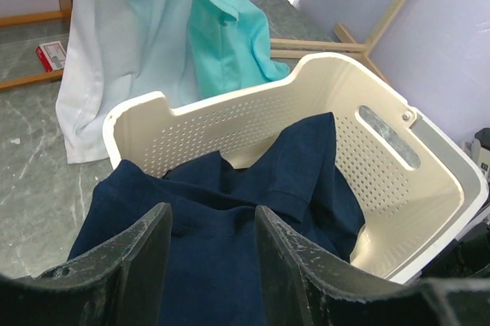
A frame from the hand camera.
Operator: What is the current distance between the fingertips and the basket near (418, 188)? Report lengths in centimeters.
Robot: Approx. 38.9 centimeters
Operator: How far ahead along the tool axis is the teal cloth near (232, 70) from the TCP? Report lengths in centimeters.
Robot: Approx. 39.5 centimeters
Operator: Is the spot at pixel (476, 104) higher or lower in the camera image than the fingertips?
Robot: Higher
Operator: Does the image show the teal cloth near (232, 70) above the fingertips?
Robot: Yes
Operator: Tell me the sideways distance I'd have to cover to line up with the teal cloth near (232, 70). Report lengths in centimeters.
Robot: 2.1 centimeters right
